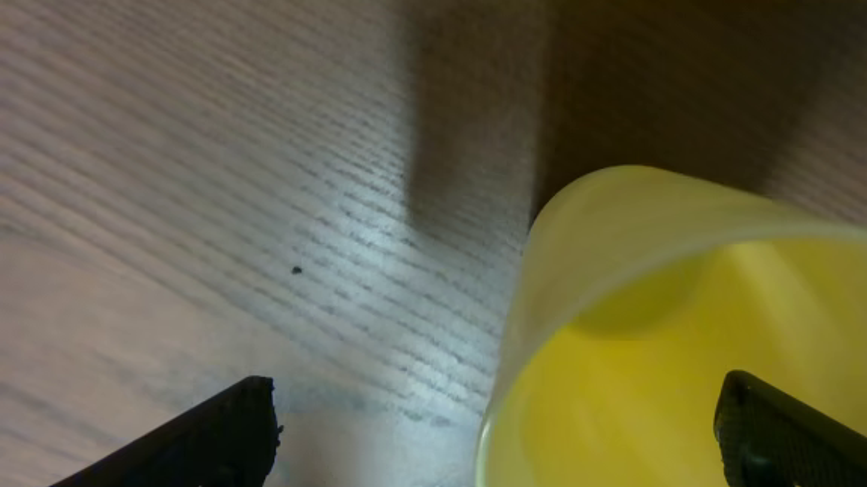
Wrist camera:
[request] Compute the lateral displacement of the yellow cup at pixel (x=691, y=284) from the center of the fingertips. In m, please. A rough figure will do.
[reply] right: 0.06
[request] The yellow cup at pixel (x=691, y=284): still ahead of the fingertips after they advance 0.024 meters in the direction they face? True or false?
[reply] True
